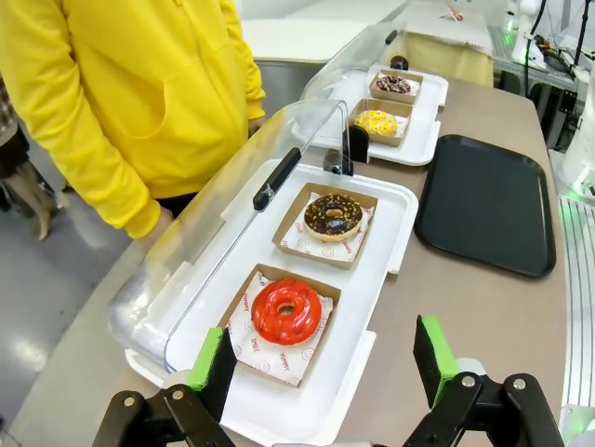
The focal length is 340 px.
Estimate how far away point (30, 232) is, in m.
1.885
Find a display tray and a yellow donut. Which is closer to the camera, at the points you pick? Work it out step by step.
Display tray: pixel (270, 412), depth ~ 36.4 cm
Yellow donut: pixel (376, 121), depth ~ 69.7 cm
Depths: 36.4 < 69.7
Closer to the camera: display tray
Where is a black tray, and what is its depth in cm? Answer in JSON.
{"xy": [484, 213], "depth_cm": 54.9}
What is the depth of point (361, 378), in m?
0.388
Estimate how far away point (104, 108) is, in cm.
48.7
